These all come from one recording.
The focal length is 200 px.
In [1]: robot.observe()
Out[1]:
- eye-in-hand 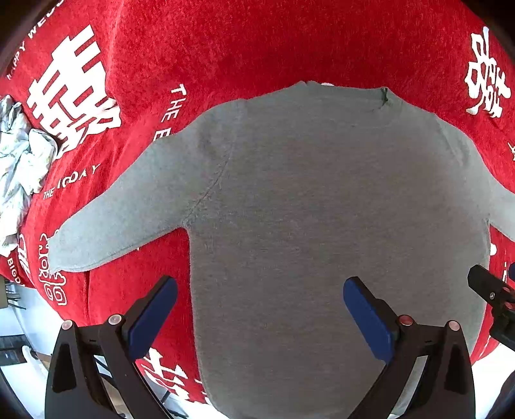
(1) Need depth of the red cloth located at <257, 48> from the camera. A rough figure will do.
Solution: Approx. 20 centimetres.
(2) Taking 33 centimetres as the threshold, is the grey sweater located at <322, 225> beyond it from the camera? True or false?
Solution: False.
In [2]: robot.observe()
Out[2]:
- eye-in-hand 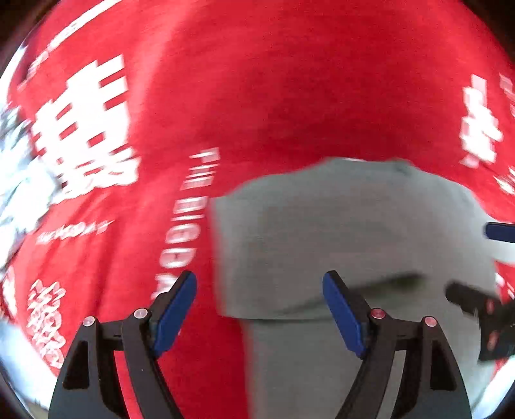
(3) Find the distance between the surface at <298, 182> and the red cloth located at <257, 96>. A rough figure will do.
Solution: Approx. 13 centimetres.
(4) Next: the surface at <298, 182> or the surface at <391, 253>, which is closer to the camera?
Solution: The surface at <391, 253>.
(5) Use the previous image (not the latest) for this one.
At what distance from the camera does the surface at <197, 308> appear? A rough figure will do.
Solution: Approx. 18 centimetres.
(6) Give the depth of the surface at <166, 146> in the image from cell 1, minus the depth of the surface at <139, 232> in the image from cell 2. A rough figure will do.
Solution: -4 centimetres.
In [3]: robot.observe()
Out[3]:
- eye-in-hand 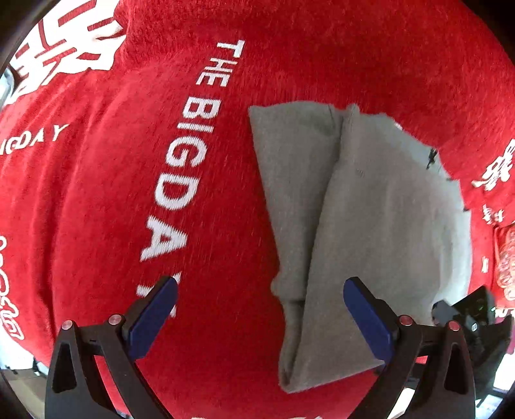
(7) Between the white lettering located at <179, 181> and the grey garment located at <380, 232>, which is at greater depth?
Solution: The grey garment.
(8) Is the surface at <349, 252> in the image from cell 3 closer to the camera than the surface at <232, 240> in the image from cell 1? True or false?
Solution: True.
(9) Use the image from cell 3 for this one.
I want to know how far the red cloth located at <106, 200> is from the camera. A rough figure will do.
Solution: Approx. 13 centimetres.
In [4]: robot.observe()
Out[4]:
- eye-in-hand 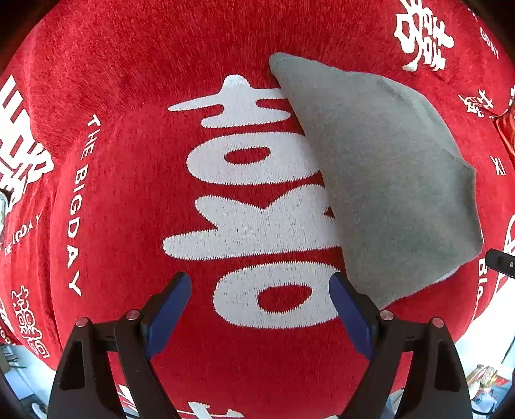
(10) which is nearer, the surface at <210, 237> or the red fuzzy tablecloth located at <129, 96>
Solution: The surface at <210, 237>.
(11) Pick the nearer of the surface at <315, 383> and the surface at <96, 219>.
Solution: The surface at <315, 383>.
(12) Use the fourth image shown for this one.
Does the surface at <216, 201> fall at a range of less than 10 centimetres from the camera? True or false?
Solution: False.
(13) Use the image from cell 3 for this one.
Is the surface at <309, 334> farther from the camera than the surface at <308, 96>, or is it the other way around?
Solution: The surface at <308, 96>.
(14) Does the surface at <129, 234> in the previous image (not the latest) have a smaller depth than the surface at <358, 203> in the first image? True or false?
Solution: True.
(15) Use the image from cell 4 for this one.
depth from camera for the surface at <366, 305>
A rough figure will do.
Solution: Approx. 8 centimetres.
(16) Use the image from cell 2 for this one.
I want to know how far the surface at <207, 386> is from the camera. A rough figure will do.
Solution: Approx. 15 centimetres.
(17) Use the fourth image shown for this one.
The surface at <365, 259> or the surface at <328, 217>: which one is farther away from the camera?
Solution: The surface at <328, 217>.
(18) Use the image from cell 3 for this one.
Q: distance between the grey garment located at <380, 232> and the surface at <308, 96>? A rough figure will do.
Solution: Approx. 17 centimetres.
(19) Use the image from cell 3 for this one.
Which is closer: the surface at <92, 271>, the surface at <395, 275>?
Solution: The surface at <92, 271>.
